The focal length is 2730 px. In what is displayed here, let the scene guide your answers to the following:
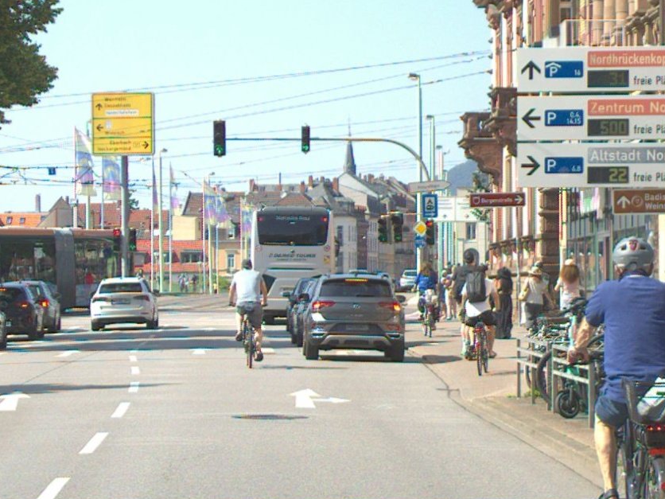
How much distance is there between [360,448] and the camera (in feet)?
79.1

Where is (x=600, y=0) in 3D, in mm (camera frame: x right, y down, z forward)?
(6473, -5958, 66082)

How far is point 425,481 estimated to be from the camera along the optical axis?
20.8m

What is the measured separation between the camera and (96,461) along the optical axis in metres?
23.0

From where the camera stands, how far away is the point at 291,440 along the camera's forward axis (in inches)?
986

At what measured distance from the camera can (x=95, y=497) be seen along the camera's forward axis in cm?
1932

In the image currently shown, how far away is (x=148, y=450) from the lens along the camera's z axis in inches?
941

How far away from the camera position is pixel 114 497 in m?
19.6

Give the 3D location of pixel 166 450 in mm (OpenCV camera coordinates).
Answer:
(-1458, 1751, 23865)

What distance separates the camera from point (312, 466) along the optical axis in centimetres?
2199

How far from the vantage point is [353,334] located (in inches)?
1928
